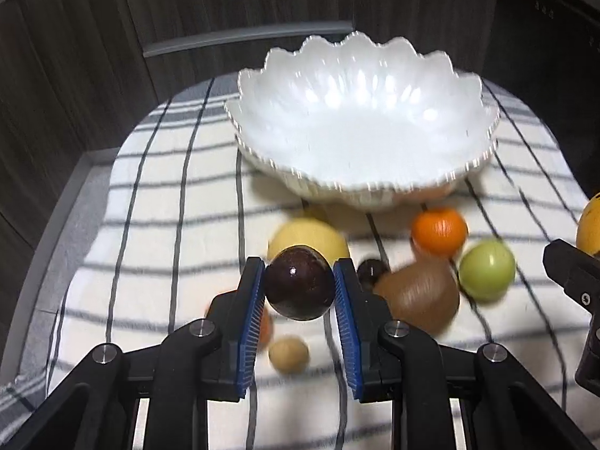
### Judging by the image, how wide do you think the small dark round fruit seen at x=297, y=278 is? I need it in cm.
2.6 centimetres.

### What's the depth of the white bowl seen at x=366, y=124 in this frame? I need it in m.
0.385 metres.

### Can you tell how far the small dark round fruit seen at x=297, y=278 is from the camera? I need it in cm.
10.9 centimetres.

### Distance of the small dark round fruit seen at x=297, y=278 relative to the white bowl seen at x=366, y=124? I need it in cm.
30.5 centimetres.

